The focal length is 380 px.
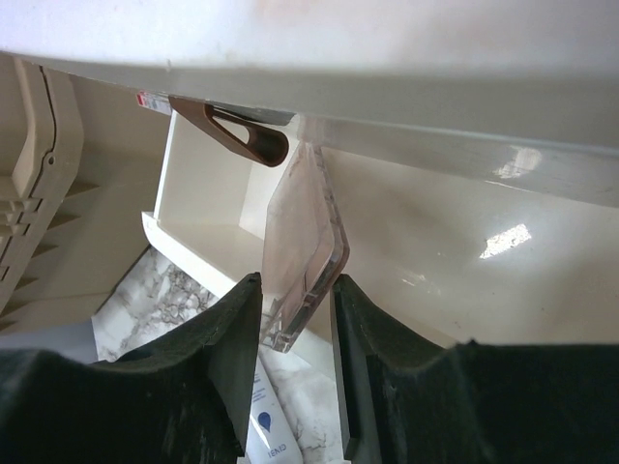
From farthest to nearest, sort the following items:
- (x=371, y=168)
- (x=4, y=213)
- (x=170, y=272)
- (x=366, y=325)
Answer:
(x=170, y=272)
(x=4, y=213)
(x=371, y=168)
(x=366, y=325)

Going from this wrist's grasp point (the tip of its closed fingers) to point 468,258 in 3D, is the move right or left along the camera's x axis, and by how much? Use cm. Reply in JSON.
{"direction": "right", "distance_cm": 7.9}

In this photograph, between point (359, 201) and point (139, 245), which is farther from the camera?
point (139, 245)

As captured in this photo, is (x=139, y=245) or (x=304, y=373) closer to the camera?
(x=304, y=373)

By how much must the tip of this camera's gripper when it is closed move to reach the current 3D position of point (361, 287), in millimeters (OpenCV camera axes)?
(33, 10, 64)

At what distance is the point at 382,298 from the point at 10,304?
49.4 cm

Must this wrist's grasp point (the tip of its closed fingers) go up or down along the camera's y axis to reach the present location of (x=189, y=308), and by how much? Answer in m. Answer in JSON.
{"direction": "down", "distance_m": 0.073}

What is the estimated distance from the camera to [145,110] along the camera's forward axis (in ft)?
1.264

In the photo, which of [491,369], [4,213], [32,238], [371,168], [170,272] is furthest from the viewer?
[170,272]

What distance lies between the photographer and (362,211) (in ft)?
0.700

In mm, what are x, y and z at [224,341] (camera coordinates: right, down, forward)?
(-21, 26, 91)

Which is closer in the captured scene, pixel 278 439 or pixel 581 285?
pixel 581 285

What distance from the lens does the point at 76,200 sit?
36.6 cm

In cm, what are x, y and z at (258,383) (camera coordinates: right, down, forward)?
(-5.1, 14.1, 35.8)

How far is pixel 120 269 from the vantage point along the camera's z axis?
54.3cm

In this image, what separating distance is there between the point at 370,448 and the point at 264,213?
0.677 feet

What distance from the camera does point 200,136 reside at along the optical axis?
0.233 m

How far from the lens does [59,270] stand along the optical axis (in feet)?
1.522

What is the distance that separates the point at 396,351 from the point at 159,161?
35.9 centimetres

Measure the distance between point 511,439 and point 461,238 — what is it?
0.160 m

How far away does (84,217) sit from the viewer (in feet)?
1.304

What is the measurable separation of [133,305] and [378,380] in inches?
22.86

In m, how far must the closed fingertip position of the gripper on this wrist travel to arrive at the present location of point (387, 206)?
0.079

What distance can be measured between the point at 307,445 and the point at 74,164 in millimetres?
320

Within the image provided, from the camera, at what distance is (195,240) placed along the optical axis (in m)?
0.232

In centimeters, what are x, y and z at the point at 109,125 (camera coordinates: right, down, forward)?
(-18.2, -9.8, 33.7)

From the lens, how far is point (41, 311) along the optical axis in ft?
1.744
